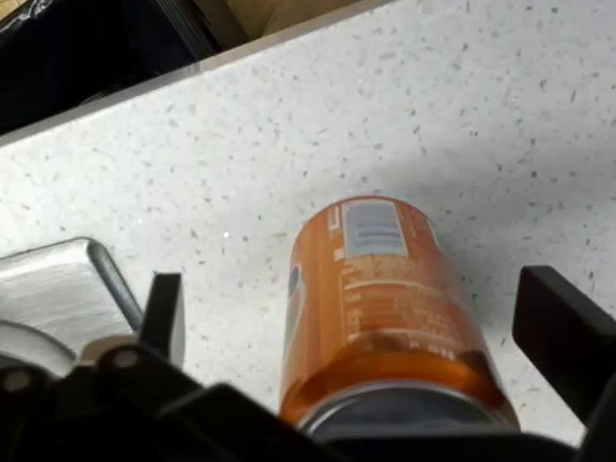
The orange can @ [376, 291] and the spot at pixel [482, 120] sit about 8 cm from each other.
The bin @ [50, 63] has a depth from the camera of 58 cm.
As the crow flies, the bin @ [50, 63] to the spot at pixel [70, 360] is 42 cm.
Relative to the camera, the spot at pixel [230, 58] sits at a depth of 21 cm.
